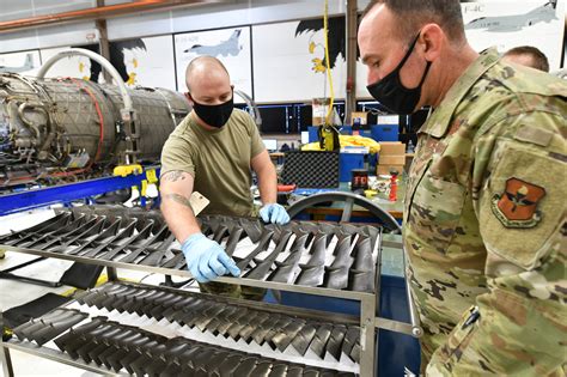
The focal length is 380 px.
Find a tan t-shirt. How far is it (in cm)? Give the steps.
Location: (217, 160)
Edges: (184, 119), (251, 213)
Span in pixels = √((251 − 184)² + (213 − 119)²) = 115 px
Physical span ≈ 43.7 cm
Distance from the camera = focal length × physical span / span in pixels = 380 × 43.7 / 115 = 144.4 cm
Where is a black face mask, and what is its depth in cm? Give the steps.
Location: (397, 90)
Edges: (388, 109), (420, 31)
Span in pixels = √((420 − 388)² + (109 − 31)²) = 84 px
Physical span ≈ 18.0 cm
Distance from the camera = focal length × physical span / span in pixels = 380 × 18.0 / 84 = 81.4 cm
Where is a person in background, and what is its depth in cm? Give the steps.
Location: (215, 174)
Edges: (211, 56), (218, 291)
Span in pixels = √((218 − 211)² + (291 − 56)²) = 235 px
Physical span ≈ 83.6 cm
Distance from the camera = focal length × physical span / span in pixels = 380 × 83.6 / 235 = 135.2 cm
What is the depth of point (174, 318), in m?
1.106
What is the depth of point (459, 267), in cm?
72.8
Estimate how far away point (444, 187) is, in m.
0.698
